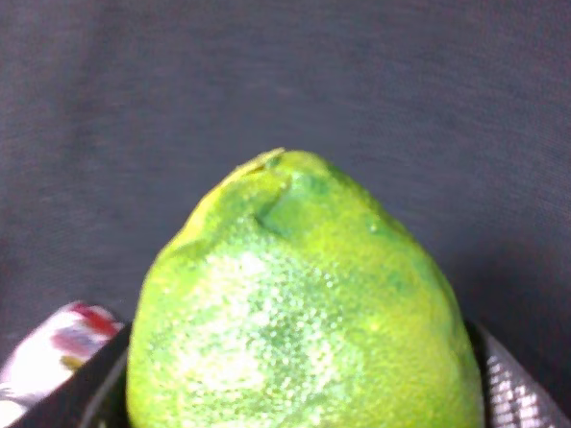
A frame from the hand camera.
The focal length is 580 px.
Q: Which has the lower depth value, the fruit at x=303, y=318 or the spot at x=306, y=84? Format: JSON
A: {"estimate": "fruit at x=303, y=318"}
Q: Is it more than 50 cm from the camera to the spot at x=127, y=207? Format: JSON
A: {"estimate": false}
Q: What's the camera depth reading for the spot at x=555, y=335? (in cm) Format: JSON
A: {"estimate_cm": 27.6}
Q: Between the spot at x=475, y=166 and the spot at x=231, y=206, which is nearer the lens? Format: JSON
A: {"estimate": "spot at x=231, y=206"}
